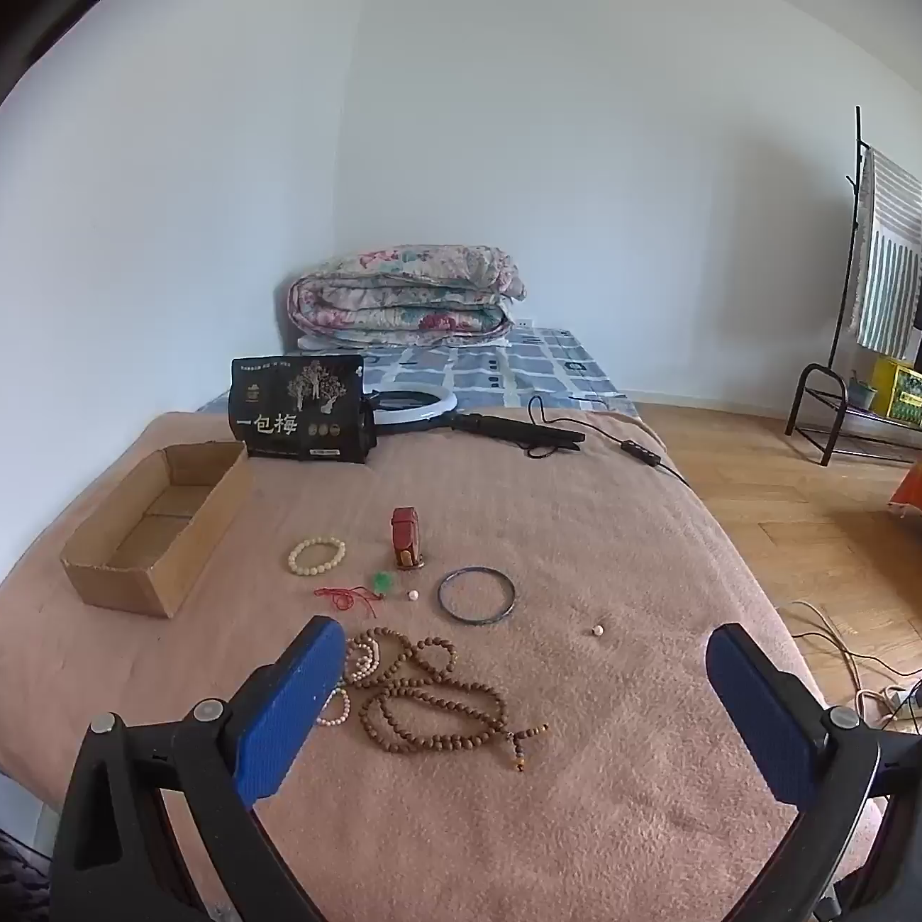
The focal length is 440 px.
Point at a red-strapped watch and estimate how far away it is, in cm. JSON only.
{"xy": [406, 537], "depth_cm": 38.4}
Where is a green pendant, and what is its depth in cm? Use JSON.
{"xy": [356, 594], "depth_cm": 37.2}
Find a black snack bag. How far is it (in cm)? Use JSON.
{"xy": [299, 408], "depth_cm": 56.8}
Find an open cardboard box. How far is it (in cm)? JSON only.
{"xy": [157, 525], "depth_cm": 40.7}
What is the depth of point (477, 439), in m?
0.683
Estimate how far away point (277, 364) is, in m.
0.552
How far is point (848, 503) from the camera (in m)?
1.290
